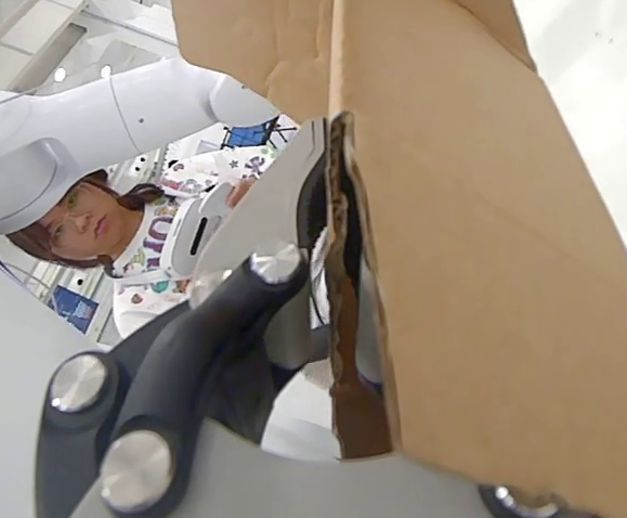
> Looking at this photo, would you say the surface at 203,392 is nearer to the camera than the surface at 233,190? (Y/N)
Y
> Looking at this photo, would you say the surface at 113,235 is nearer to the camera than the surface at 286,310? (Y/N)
N
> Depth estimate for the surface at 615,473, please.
Estimated at 7 centimeters.
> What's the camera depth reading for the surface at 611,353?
9 centimeters or so.
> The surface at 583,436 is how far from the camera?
Close to 7 centimeters.
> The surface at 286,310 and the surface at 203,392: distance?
Close to 2 centimeters.
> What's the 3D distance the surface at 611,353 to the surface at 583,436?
That's roughly 2 centimeters.
